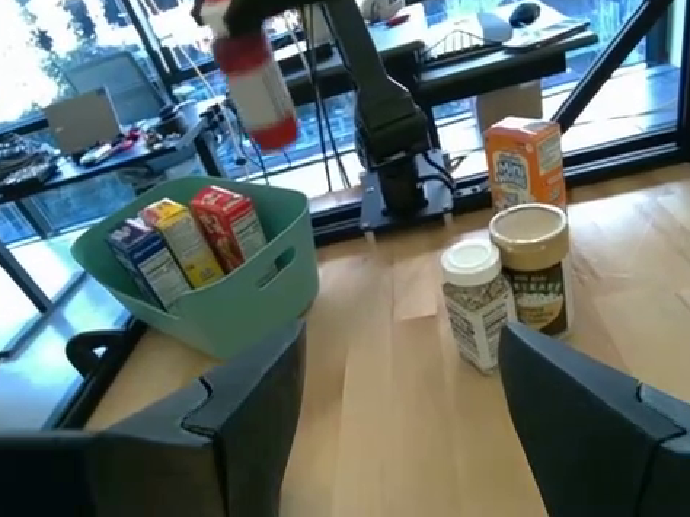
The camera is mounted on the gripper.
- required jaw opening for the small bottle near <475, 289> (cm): 5.0
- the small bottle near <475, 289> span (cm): 11.3
